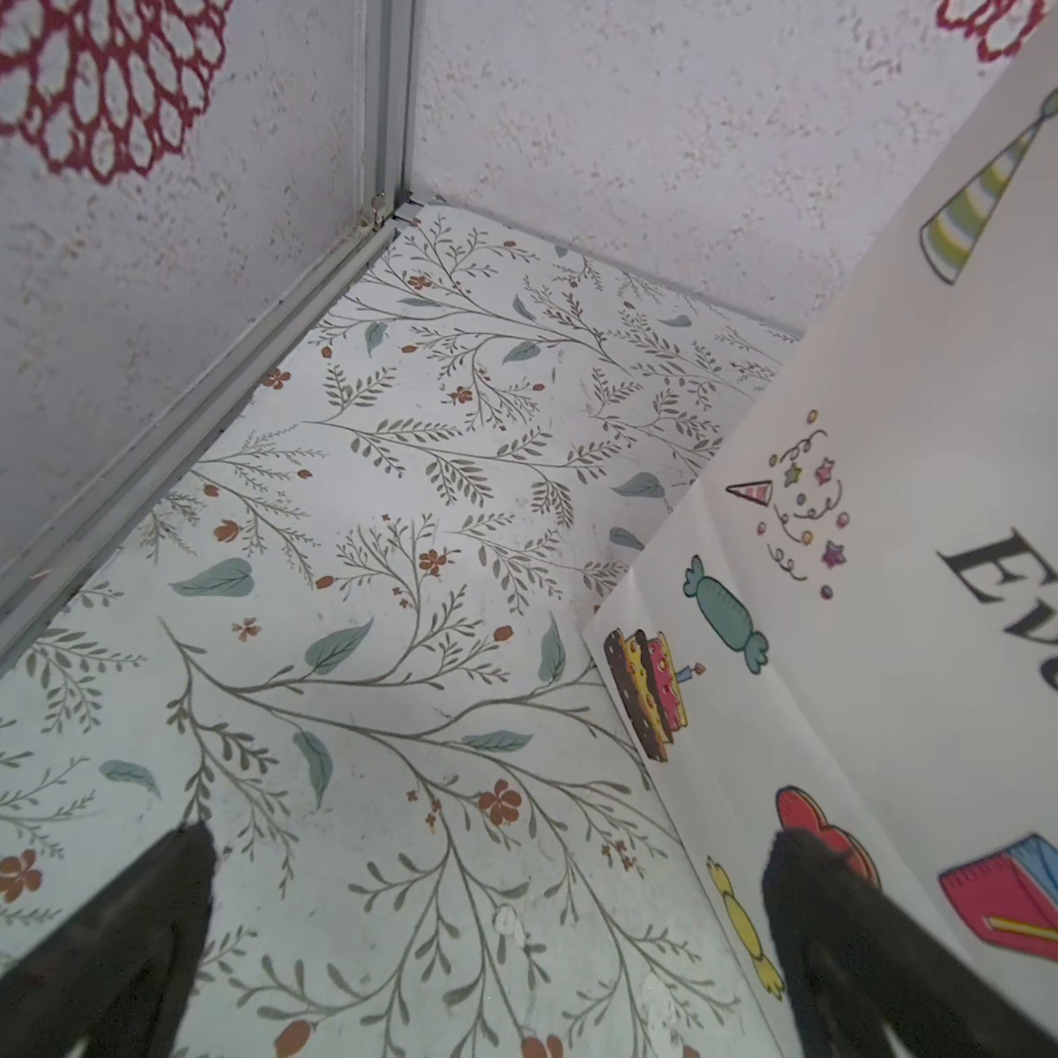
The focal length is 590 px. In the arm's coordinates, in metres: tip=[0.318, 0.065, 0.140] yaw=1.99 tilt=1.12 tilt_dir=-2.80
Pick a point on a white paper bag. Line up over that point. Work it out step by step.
White paper bag: at (993, 626)
Spot straight below the gripper: (419, 939)
Error right in the picture: about 0.091 m
Error up in the picture: about 0.034 m
Picture right, in the arm's axes = (cos(yaw), sin(yaw)) = (cos(1.99), sin(1.99)) = (-0.407, 0.913)
Picture up, in the arm's axes = (-sin(yaw), cos(yaw)) = (-0.913, -0.407)
Move = error right * picture right + error up * picture up = 0.091 * (-0.407, 0.913) + 0.034 * (-0.913, -0.407) = (-0.068, 0.069) m
New position = tip + move = (0.318, 0.065) + (-0.068, 0.069) = (0.250, 0.134) m
Distance to move = sqrt((-0.068)^2 + 0.069^2) = 0.097 m
Lined up before the move (within 0.02 m)? 0.097 >= 0.02, so no
